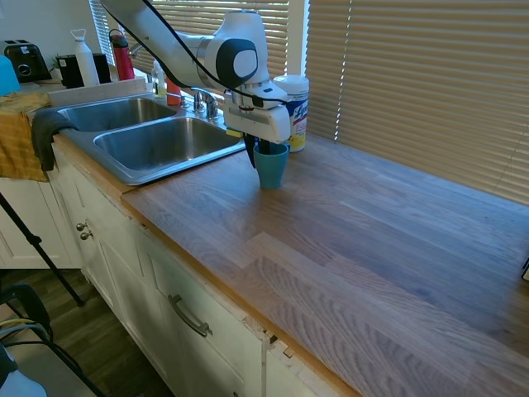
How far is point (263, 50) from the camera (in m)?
0.65
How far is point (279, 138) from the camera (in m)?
0.69
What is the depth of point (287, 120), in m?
0.68
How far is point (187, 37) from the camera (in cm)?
61.6
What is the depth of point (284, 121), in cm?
68.1
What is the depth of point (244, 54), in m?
0.58
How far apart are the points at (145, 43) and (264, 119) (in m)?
0.27
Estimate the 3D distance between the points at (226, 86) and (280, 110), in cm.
13.0
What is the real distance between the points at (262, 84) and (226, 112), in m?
0.16
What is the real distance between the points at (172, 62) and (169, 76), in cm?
3.6
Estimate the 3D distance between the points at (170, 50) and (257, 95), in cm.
18.1
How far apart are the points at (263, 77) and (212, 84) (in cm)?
12.1
